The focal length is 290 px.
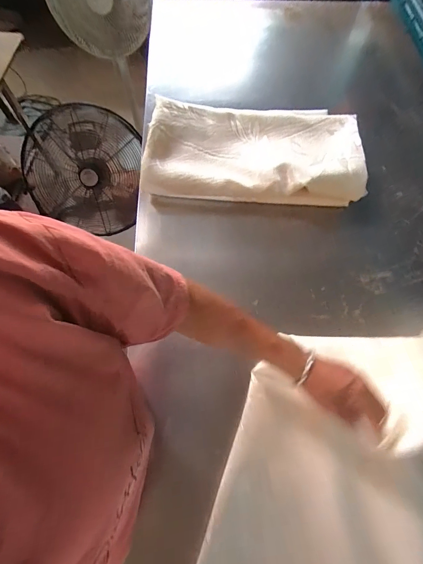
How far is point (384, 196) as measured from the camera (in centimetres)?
66.5

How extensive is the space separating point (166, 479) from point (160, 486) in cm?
1.5

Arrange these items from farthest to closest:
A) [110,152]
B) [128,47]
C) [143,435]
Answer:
[110,152], [128,47], [143,435]

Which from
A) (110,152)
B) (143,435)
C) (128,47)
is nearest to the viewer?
(143,435)

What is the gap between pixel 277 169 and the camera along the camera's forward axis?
612mm

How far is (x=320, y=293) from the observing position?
0.574 metres

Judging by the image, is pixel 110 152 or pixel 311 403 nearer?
pixel 311 403

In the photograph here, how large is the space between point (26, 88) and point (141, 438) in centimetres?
269.7

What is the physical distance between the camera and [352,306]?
55.7 cm

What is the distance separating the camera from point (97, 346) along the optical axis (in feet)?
0.730

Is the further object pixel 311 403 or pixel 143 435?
pixel 311 403

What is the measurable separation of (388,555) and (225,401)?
31.3 centimetres

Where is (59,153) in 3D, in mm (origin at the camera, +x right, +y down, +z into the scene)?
(-749, -634, 1409)

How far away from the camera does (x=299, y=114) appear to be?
0.710 metres

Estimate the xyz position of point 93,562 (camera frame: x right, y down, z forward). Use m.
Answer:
(-0.091, 0.217, 0.220)

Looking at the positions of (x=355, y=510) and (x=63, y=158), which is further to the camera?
(x=63, y=158)

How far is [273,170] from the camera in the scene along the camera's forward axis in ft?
2.007

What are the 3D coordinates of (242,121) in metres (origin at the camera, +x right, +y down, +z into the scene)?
(0.076, -0.391, 0.694)

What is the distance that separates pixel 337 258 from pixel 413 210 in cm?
22.9

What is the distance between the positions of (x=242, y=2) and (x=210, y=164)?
36.11 inches

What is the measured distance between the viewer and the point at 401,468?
0.445 meters

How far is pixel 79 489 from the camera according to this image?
0.193 meters

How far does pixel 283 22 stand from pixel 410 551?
4.604ft
